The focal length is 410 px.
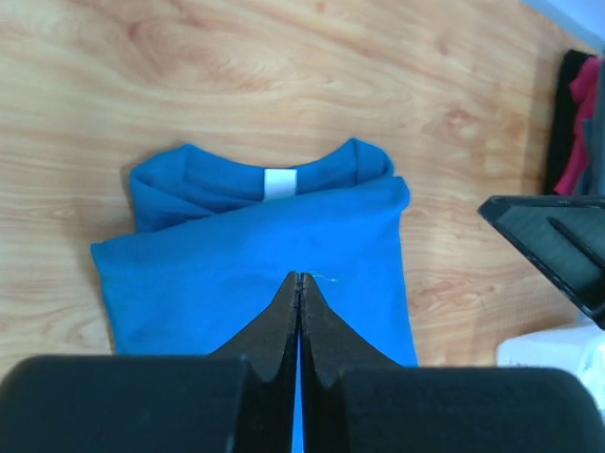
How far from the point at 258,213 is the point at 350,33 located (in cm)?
17.5

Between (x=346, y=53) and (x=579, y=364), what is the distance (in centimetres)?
39.2

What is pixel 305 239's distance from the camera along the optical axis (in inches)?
11.21

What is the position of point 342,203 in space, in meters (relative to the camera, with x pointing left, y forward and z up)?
(-0.029, 0.297, 0.017)

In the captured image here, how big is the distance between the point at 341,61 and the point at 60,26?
19.5 cm

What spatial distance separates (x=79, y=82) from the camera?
223mm

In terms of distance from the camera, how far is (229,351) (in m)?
0.08

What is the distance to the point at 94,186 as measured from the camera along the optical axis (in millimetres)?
231

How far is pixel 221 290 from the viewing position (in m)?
0.26

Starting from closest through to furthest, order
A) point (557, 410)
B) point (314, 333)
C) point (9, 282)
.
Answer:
point (557, 410)
point (314, 333)
point (9, 282)

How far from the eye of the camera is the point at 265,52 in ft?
0.94

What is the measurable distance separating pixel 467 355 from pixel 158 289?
1.246 ft

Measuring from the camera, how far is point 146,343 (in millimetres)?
241

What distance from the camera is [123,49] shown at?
23.4 centimetres

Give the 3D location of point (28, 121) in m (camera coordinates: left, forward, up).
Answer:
(0.142, 0.211, 0.055)

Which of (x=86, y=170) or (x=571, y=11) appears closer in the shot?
(x=86, y=170)

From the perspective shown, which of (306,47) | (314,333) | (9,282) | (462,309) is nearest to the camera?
(314,333)

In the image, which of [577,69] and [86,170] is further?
[577,69]

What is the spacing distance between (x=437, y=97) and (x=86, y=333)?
35.6cm

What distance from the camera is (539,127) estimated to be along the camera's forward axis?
0.52 meters

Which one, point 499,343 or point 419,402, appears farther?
point 499,343

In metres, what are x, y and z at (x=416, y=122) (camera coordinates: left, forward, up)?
(-0.106, 0.384, 0.097)

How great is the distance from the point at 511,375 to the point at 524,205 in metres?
0.22
